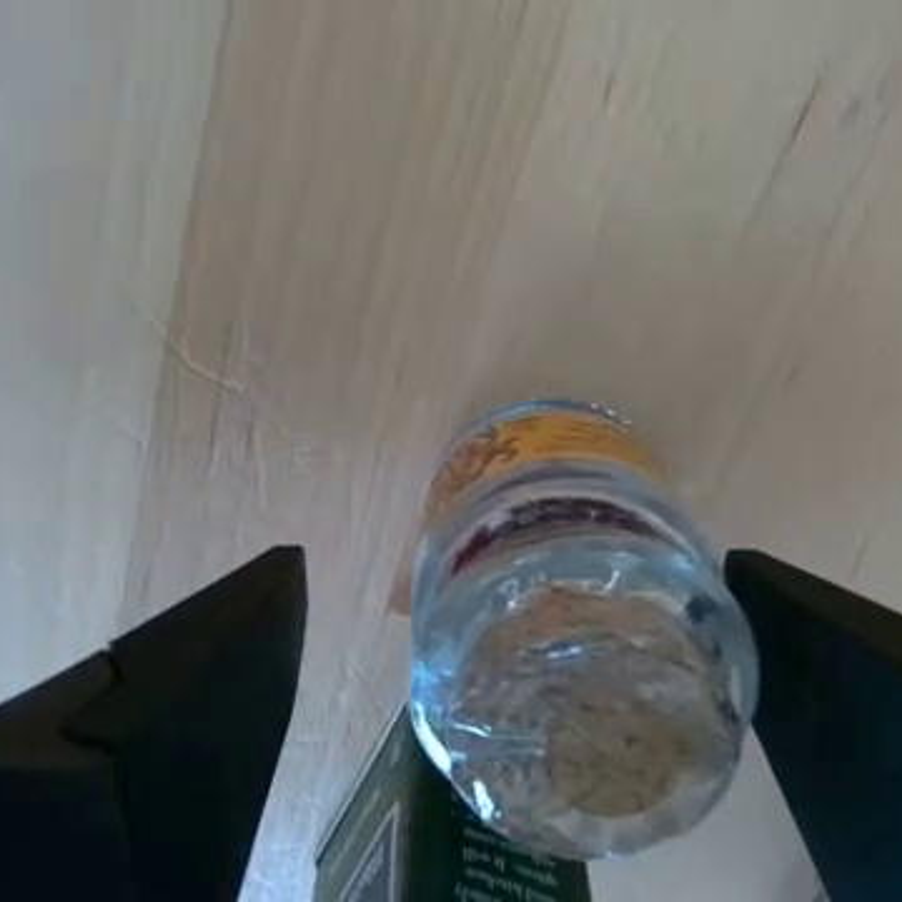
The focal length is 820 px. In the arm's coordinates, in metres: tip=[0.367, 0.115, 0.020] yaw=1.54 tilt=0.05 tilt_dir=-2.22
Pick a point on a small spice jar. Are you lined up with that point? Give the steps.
Small spice jar: at (577, 637)
Spot straight below the gripper: (524, 585)
Error right in the image ≈ 0.004 m
Error up in the image ≈ 0.009 m (measured parallel to the ground, though from here the point appears below the landing spot)
Image right, in the arm's axes = (cos(yaw), sin(yaw)) = (cos(1.54), sin(1.54)) = (0.031, 1.000)
Image up, in the arm's axes = (-sin(yaw), cos(yaw)) = (-1.000, 0.031)
Move = error right × image right + error up × image up = 0.004 × (0.031, 1.000) + 0.009 × (-1.000, 0.031) = (-0.009, 0.004) m
New position = tip + move = (0.367, 0.115) + (-0.009, 0.004) = (0.358, 0.119) m
Length of the move = √((-0.009)² + 0.004²) = 0.010 m
Lined up (within 0.02 m)? 0.010 < 0.02, so yes
